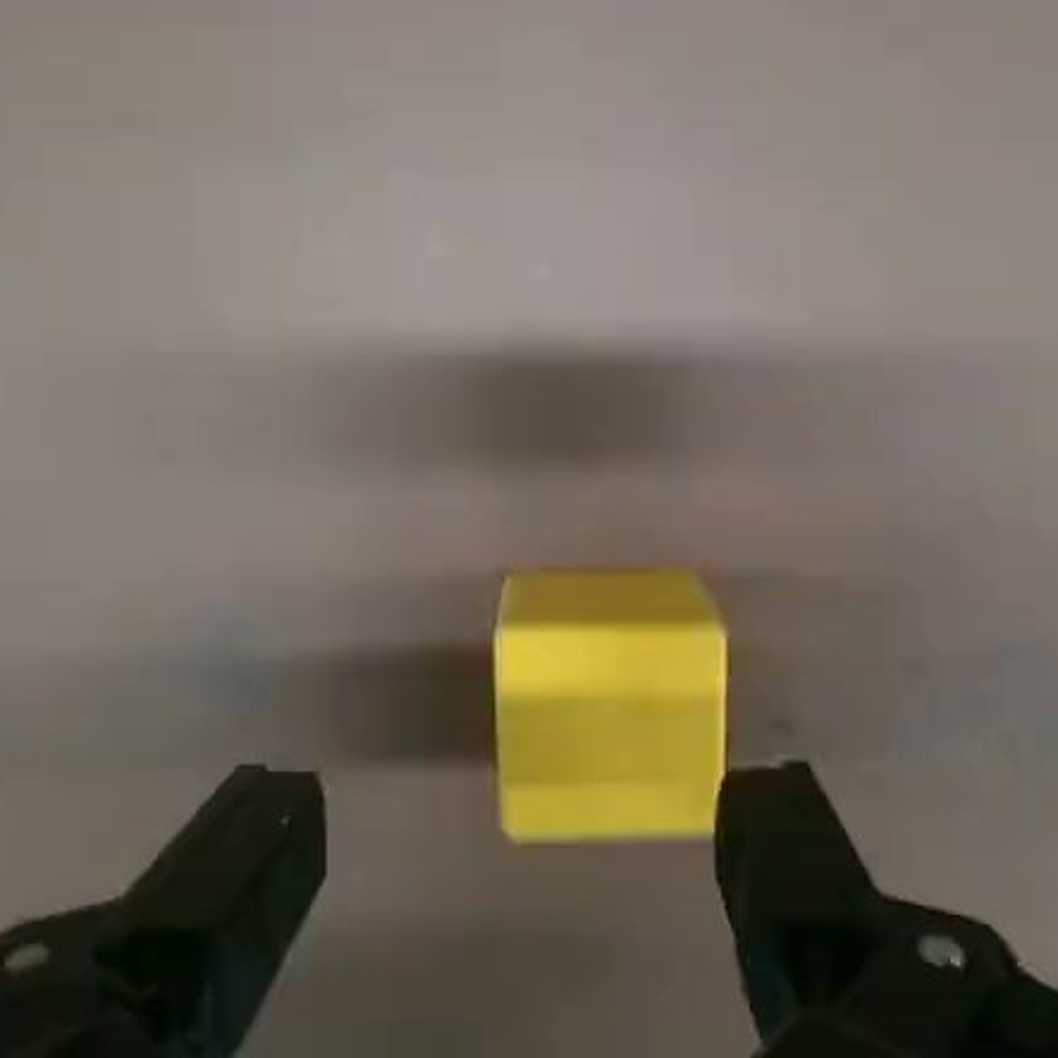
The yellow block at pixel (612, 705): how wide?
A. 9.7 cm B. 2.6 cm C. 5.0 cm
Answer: C. 5.0 cm
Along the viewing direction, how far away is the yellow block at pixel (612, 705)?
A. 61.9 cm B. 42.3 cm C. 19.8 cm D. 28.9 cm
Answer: C. 19.8 cm
